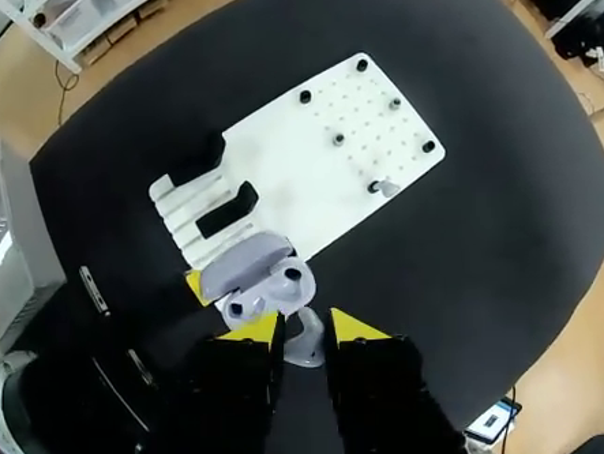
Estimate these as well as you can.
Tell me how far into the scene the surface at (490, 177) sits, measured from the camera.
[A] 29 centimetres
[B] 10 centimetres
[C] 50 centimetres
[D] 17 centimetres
A
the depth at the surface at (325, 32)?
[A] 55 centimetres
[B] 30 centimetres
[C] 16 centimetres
B
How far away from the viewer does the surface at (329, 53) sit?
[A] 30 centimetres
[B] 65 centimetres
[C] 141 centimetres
A
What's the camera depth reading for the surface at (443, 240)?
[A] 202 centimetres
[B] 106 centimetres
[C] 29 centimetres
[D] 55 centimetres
C
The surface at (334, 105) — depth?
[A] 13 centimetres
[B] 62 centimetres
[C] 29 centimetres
C
